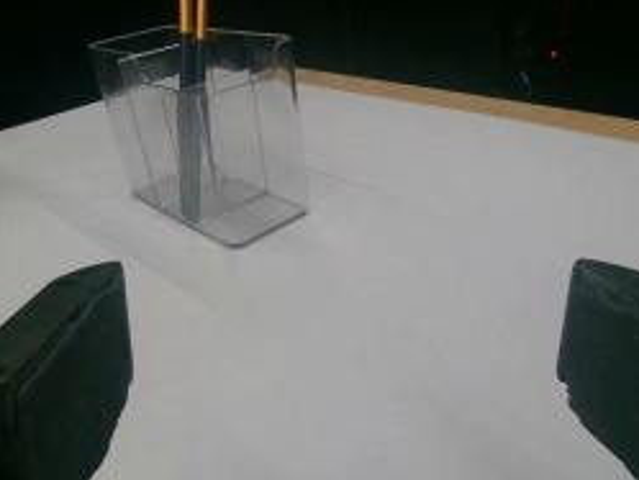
Measured from the camera, the closer of the holder at column 201, row 129 and the surface at column 70, row 391 is the surface at column 70, row 391.
In camera coordinates, the surface at column 83, row 414 has a depth of 3.0 inches.
The camera is separated from the surface at column 519, row 342 by 8.9 inches.
The Euclidean distance from the holder at column 201, row 129 to the surface at column 83, row 414 measures 8.5 inches.
The camera is separated from the surface at column 599, row 293 by 3.4 inches.
When the surface at column 219, row 37 and the surface at column 121, row 180 are compared by distance to the camera, the closer is the surface at column 219, row 37.
The surface at column 186, row 186 is at a depth of 12.3 inches.
